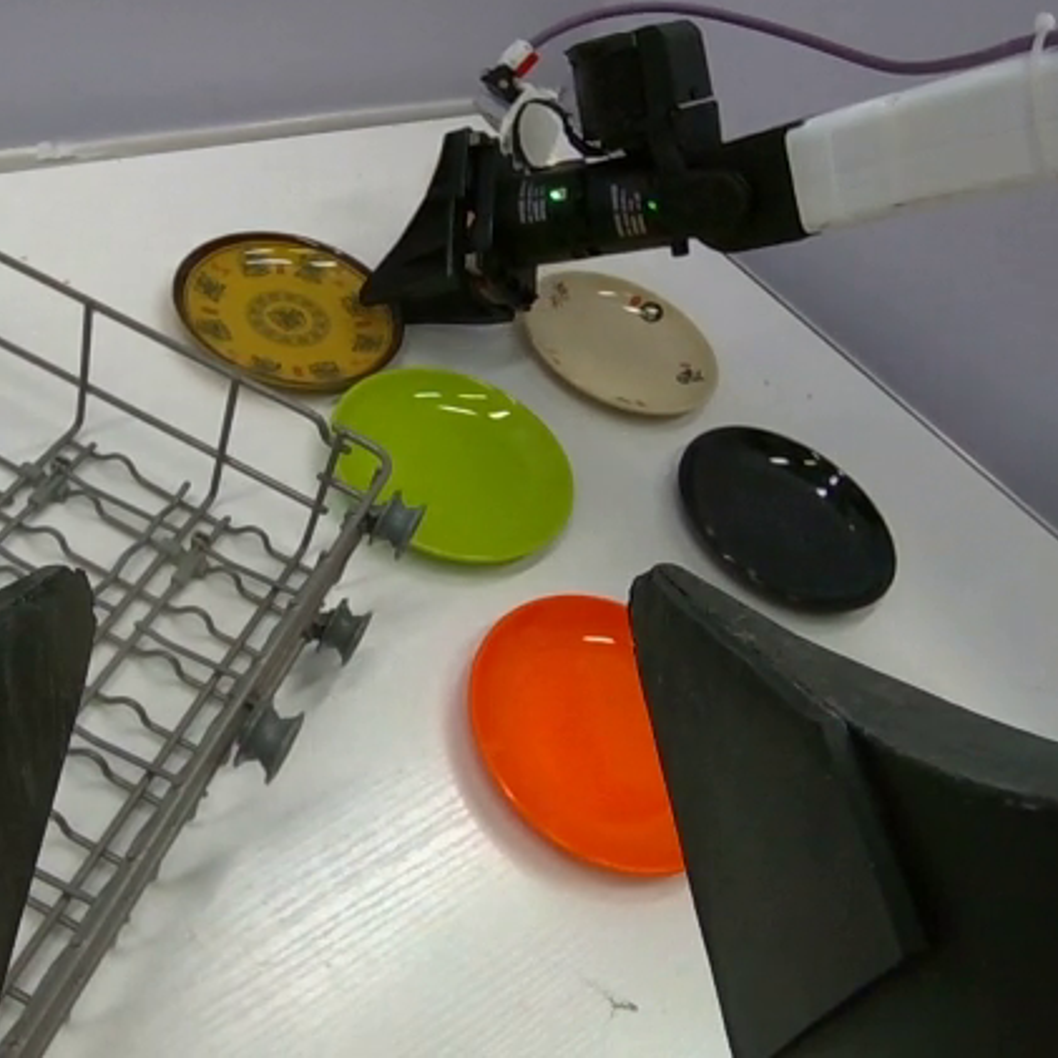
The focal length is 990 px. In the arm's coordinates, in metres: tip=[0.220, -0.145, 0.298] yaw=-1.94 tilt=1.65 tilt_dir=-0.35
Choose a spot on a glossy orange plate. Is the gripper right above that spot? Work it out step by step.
Glossy orange plate: pixel (561, 730)
Going straight down, the gripper lands at: (179, 1055)
Gap right in the image ≈ 0.166 m
Gap up in the image ≈ 0.151 m
Image right, in the arm's axes = (cos(yaw), sin(yaw)) = (cos(-1.94), sin(-1.94)) = (-0.361, -0.933)
Image up, in the arm's axes = (-sin(yaw), cos(yaw)) = (0.933, -0.361)
Move = gap right × image right + gap up × image up = 0.166 × (-0.361, -0.933) + 0.151 × (0.933, -0.361) = (0.081, -0.209) m
New position = tip + move = (0.220, -0.145) + (0.081, -0.209) = (0.301, -0.354) m
Length of the move = √(0.081² + (-0.209)²) = 0.224 m
Lined up (within 0.02 m)? 0.224 ≥ 0.02, so no
